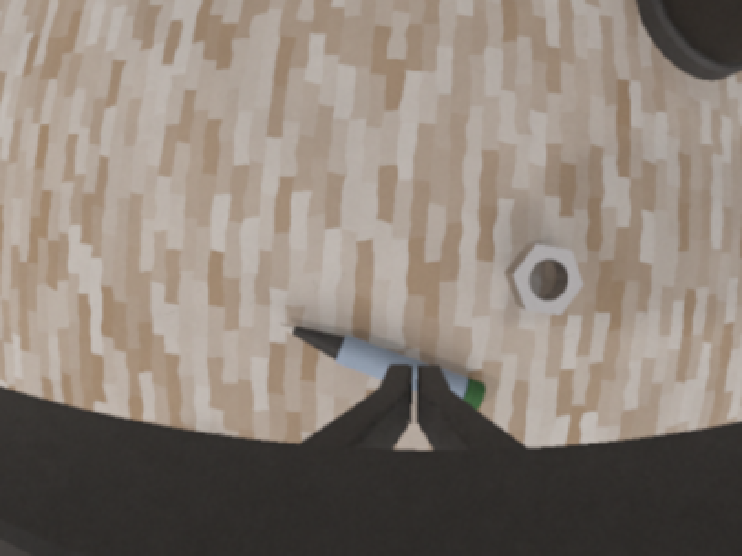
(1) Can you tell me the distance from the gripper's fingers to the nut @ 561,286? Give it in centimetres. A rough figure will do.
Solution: The fingertips are 11 cm from the nut @ 561,286.
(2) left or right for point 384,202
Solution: Left for point 384,202.
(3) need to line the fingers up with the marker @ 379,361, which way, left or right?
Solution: Hmm, left.
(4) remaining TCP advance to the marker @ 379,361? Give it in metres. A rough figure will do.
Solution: 0.06 m in the pointing direction.
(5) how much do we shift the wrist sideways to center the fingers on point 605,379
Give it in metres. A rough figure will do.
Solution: Best guess: 0.11 m to the right.
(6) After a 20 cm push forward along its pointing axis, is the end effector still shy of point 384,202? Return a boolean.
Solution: false
